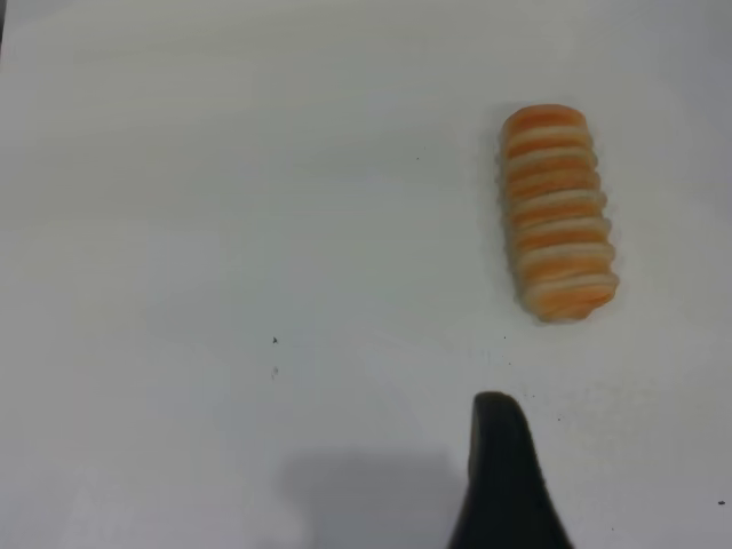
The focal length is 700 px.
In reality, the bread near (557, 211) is 63 mm wide.
